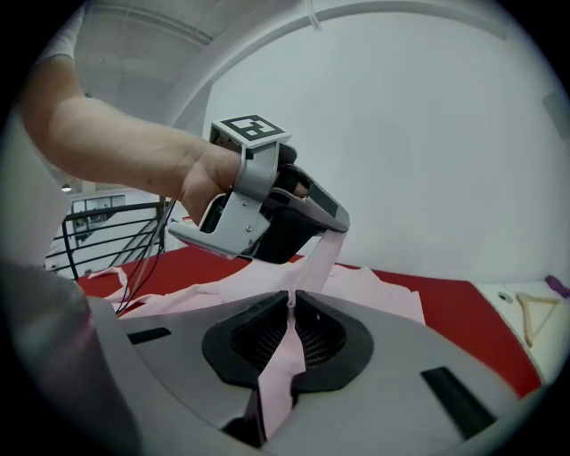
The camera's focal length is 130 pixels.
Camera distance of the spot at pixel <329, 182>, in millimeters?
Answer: 448
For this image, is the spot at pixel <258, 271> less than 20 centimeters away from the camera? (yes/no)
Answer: No.
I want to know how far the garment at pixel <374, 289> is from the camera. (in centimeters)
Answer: 29.3
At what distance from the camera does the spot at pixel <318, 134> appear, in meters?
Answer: 0.435
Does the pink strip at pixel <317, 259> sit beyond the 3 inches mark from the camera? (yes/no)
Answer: Yes.
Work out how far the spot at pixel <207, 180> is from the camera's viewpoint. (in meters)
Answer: 0.097
